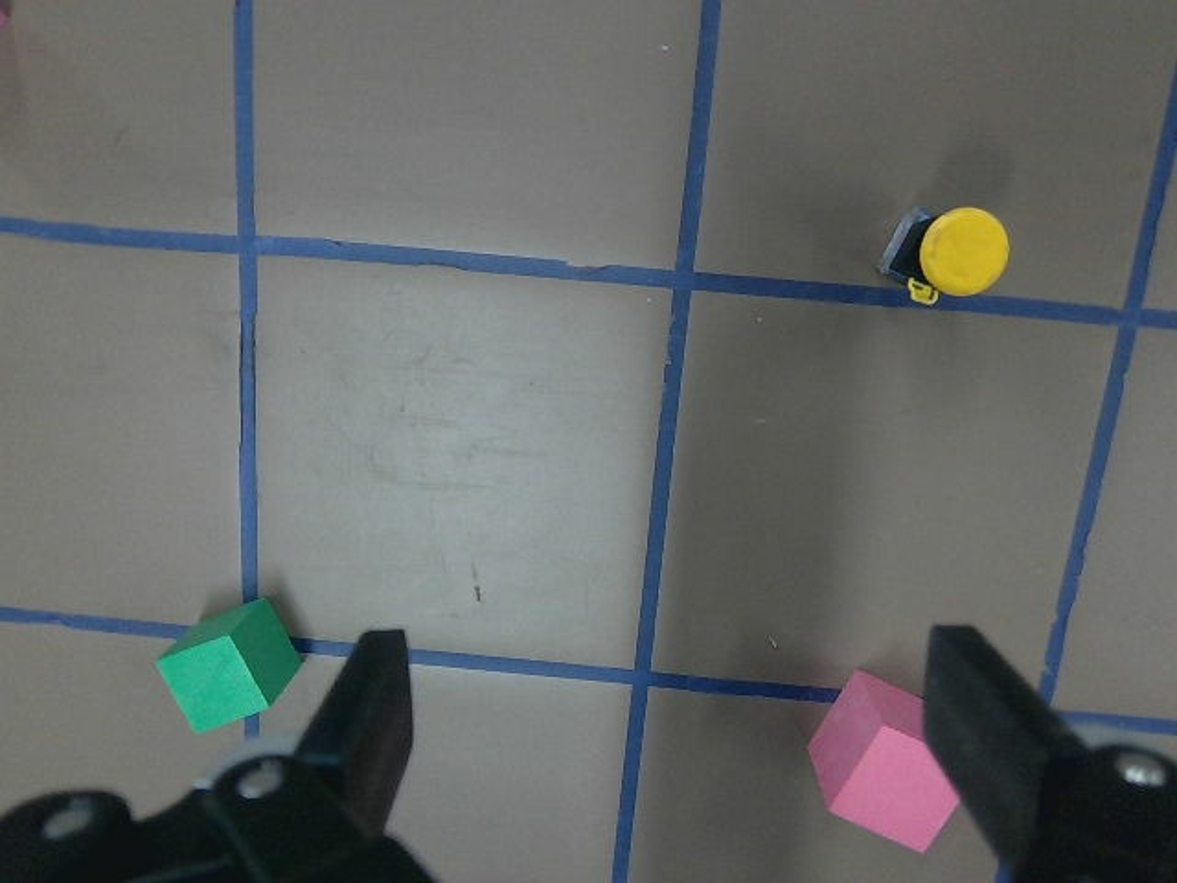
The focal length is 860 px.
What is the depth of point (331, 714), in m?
0.115
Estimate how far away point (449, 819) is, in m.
0.541
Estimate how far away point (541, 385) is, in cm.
47.5
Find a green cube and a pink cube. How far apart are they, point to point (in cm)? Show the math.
Green cube: pixel (227, 670), depth ≈ 46.9 cm
Pink cube: pixel (879, 777), depth ≈ 46.2 cm
Offset across the image ≈ 35.9 cm
Depth offset = 46.9 - 46.2 = 0.7 cm
Distance = √(offset across the image² + depth offset²) = √(35.9² + 0.7²) = 35.9 cm
